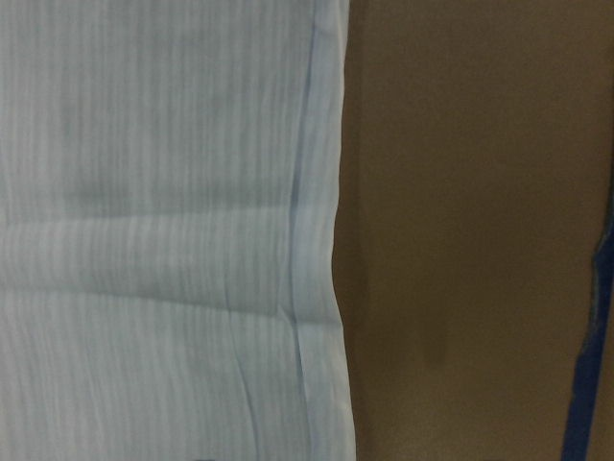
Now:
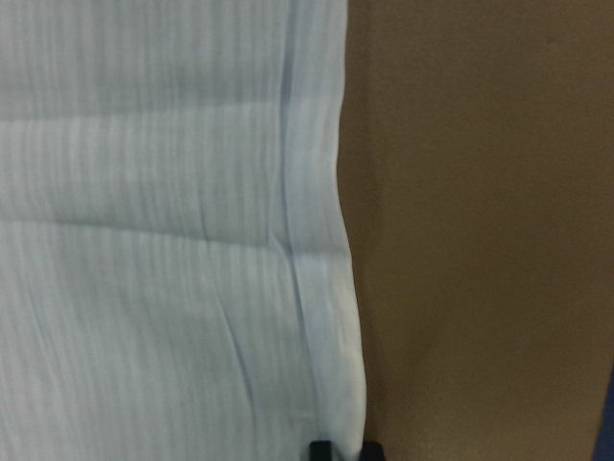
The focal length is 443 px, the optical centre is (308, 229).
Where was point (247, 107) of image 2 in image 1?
[264, 211]
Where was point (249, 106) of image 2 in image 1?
[266, 210]
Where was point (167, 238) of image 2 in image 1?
[198, 308]
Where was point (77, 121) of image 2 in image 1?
[134, 220]
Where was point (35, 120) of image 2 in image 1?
[103, 217]
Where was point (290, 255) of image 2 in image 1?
[294, 324]
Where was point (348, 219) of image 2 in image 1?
[340, 297]
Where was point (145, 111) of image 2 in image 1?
[187, 213]
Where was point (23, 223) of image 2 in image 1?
[86, 295]
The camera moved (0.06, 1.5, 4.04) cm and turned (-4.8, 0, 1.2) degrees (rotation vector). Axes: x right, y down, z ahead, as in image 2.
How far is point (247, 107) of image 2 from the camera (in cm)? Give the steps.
Same point in image 1: (264, 211)
Lens distortion: small
Without the rotation = (264, 211) rotated by (4.8, 0, -1.2) degrees = (263, 175)
Shift in y = 175 - 107 = 68 px
Pixels from centre = 175 - 229 = -54 px
Depth = (focal length * move down - pixels from centre * move ahead) / shift = (443 * 1.5 - (-54) * 4.04) / 68 = (664.5 - (-218.16)) / 68 = 882.66 / 68 = 13.0 cm
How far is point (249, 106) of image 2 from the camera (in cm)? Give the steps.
Same point in image 1: (266, 210)
Lens distortion: small
Without the rotation = (266, 210) rotated by (4.8, 0, -1.2) degrees = (265, 173)
Shift in y = 173 - 106 = 67 px
Pixels from centre = 173 - 229 = -56 px
Depth = (focal length * move down - pixels from centre * move ahead) / shift = (443 * 1.5 - (-56) * 4.04) / 67 = (664.5 - (-226.24)) / 67 = 890.74 / 67 = 13.3 cm
